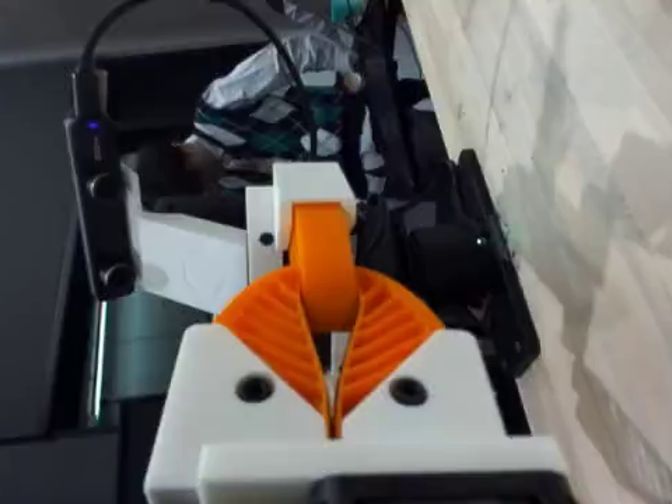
the camera and the surface at (648, 184) more than 9.6 cm apart? Yes or no?
Yes.
Tell me which of the surface at (128, 354) and the surface at (620, 158) is more distant from the lens.
It's the surface at (128, 354).
Work out how far the surface at (24, 112) is from the camera's viewpoint.
It's roughly 310.0 cm from the lens.
Give the depth of the surface at (552, 105) relative to the camera.
32.2 cm or so.
Is the distance from the camera to the surface at (35, 333) greater than the distance to the surface at (522, 35)? Yes or no?
Yes.
how far apart the surface at (620, 158) and the surface at (35, 333)
270.3 cm
Taking depth into account, what's the distance between the surface at (648, 184) and the surface at (552, 105)?
Looks like 10.1 cm.
